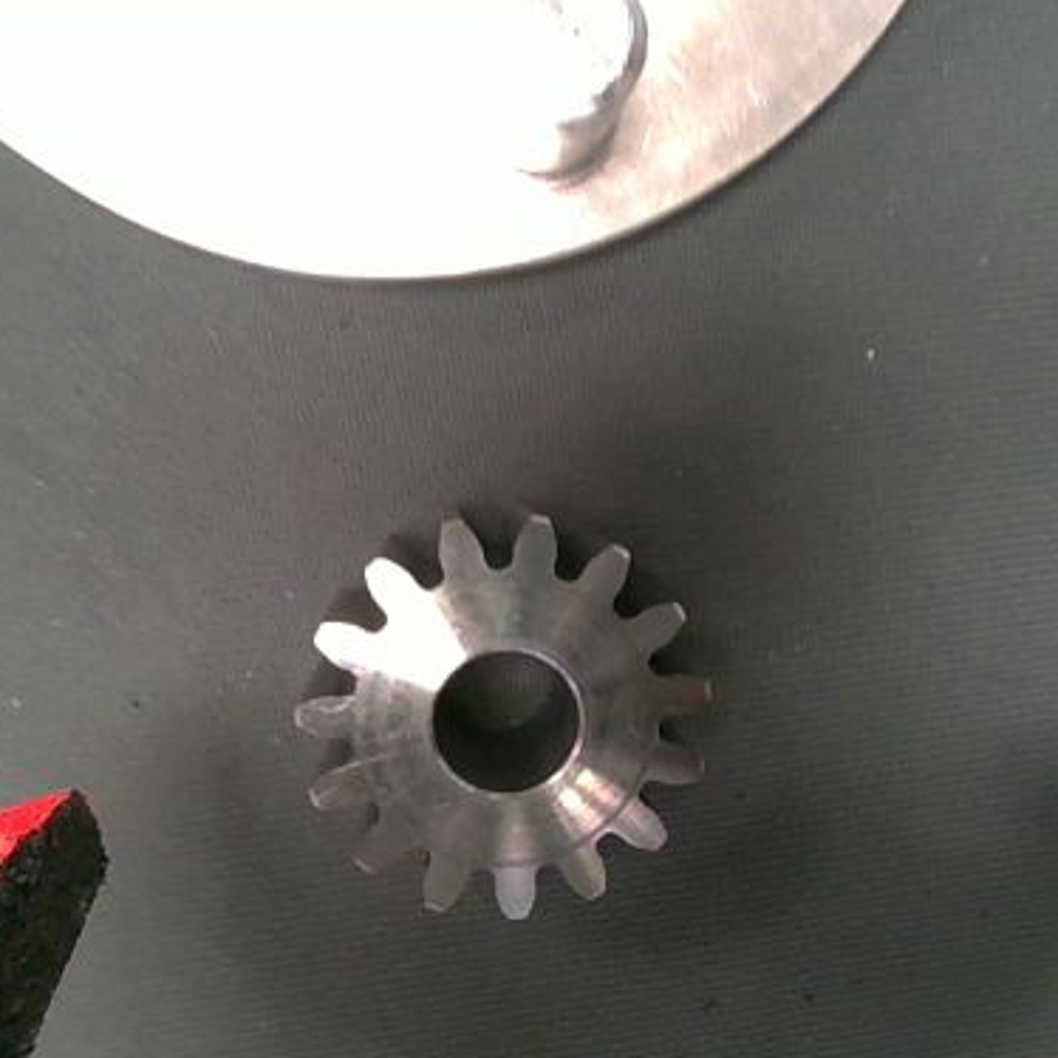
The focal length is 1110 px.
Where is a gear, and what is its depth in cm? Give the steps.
Location: (502, 719)
Endpoints: (486, 869), (521, 526)
Apparent size = sqrt((521 - 486)**2 + (869 - 526)**2) = 345 px
Actual size ~ 3.7 cm
Depth = focal length * actual size / apparent size = 1110 * 3.7 / 345 = 11.9 cm
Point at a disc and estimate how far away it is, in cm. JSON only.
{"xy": [292, 83], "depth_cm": 11.8}
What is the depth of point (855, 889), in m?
0.14
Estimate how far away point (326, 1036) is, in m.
0.14
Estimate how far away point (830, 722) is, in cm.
14.0
